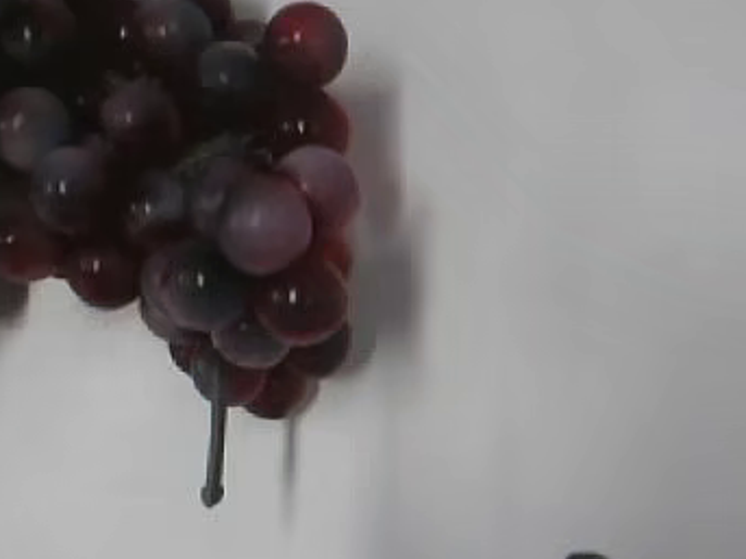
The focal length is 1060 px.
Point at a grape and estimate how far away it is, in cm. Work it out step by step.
Pixel: (25, 155)
Edges: (3, 96), (49, 151)
Size in pixels = √((49 - 3)² + (151 - 96)²) = 72 px
Actual size ≈ 1.5 cm
Depth = focal length × actual size / size in pixels = 1060 × 1.5 / 72 = 22.1 cm
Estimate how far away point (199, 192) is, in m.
0.212
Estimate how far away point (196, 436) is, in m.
0.277
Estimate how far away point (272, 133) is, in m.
0.232
